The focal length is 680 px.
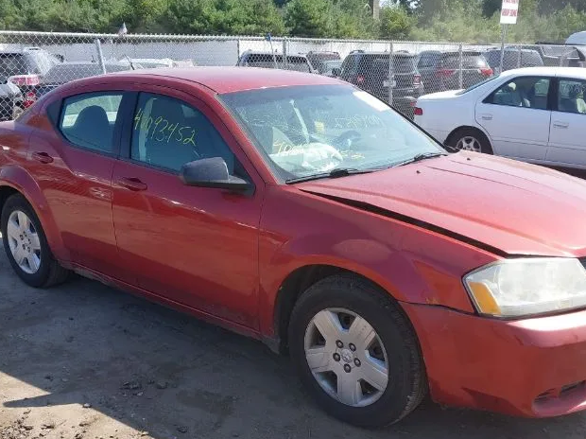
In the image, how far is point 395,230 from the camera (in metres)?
3.11

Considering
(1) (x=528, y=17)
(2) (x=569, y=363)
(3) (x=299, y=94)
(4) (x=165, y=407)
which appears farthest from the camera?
(1) (x=528, y=17)

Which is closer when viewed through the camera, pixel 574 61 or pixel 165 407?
pixel 165 407

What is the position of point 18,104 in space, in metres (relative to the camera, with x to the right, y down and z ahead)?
(-4.89, -2.04, 12.43)

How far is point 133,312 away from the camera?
16.2ft

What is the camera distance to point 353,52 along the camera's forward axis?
16.3 metres

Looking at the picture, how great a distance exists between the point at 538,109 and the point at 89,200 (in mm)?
6920

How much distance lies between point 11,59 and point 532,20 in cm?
5866

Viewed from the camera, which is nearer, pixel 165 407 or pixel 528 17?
pixel 165 407

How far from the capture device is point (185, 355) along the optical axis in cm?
423

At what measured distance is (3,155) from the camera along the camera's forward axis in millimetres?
5374

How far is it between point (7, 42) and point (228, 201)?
35629 millimetres

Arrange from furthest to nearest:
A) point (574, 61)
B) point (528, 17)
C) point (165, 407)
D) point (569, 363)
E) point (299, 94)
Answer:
point (528, 17) → point (574, 61) → point (299, 94) → point (165, 407) → point (569, 363)

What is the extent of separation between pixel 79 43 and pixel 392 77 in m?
24.5

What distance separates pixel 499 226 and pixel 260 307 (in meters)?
1.34

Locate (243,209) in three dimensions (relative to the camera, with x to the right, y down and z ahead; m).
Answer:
(-0.26, -0.05, 3.66)

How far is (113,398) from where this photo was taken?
373cm

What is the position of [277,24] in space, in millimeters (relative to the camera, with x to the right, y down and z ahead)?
(-890, -11427, 40334)

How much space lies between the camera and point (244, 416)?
3.52 metres

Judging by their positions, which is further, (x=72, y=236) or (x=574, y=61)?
(x=574, y=61)

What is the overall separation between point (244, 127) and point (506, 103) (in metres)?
6.79

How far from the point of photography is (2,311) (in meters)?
5.01

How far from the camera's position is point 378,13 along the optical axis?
184 ft
